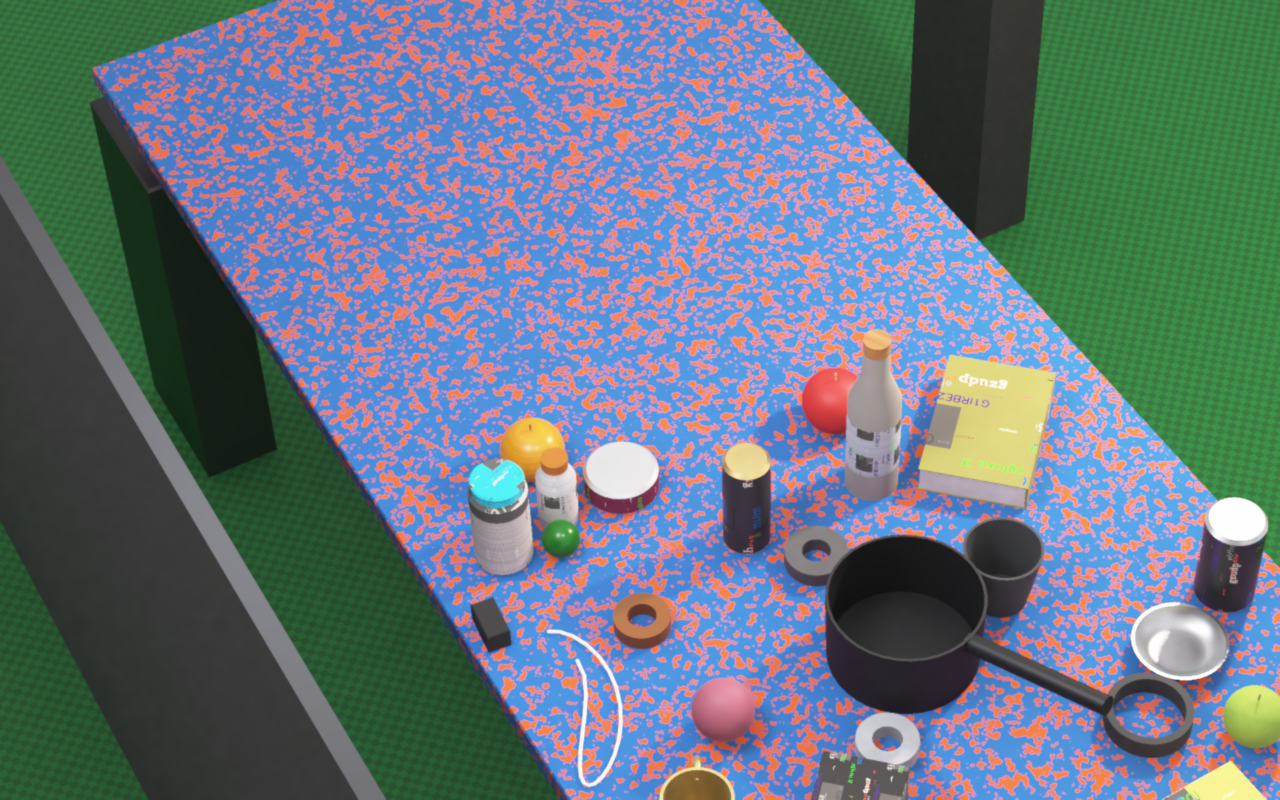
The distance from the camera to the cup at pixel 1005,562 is 10.4ft.
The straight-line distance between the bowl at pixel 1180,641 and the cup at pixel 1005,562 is 0.7ft.
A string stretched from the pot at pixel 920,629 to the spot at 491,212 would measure 2.7ft.
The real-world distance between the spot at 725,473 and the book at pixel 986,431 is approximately 1.1ft.
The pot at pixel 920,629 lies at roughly 10.3ft from the camera.
